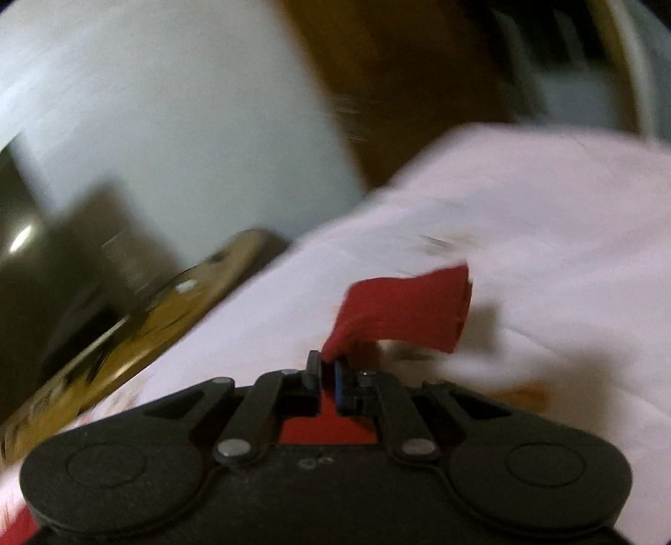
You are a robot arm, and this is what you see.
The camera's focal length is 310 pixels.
In this image, which is closer: the spot at column 193, row 243 or the spot at column 208, row 325?
The spot at column 208, row 325.
In this image, which is closer: the spot at column 542, row 86 or the spot at column 535, row 221?
The spot at column 535, row 221.
In this image, which is closer: the spot at column 201, row 164 or the spot at column 542, row 119?
The spot at column 201, row 164.
Please report the distance between the lens and the spot at column 221, row 204. Give it in centimetres.
105.9 cm.
How far is the spot at column 193, row 243 located from the spot at column 535, row 221 (centimetres)?
106.5 cm.
Using depth, how far is the spot at column 542, row 86 from the spot at column 542, row 119 (centimetres)?
55.3 cm.
